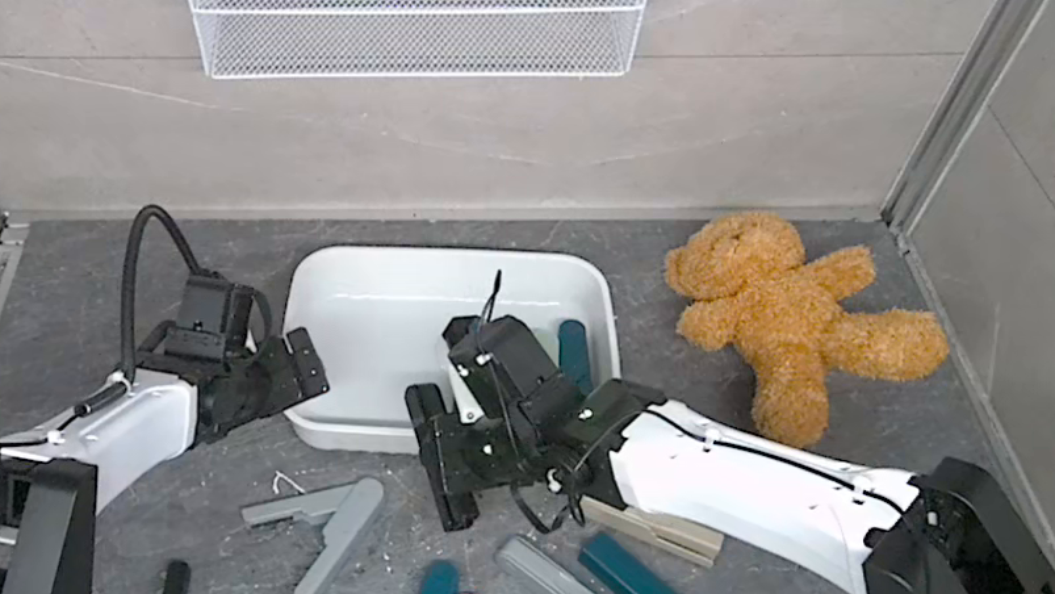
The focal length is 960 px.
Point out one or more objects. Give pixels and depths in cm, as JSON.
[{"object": "grey open pliers", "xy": [344, 511], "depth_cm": 94.8}]
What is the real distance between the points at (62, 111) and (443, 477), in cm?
67.9
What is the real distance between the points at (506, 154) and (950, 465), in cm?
75.2
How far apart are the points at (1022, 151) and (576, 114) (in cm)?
49.1
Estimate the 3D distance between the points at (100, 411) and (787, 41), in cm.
86.1
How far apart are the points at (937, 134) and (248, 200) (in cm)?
85.6
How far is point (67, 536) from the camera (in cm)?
50.1
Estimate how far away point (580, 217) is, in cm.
126.0
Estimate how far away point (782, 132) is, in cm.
117.8
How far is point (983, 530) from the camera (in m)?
0.491
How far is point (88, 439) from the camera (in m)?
0.572
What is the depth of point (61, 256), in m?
1.201
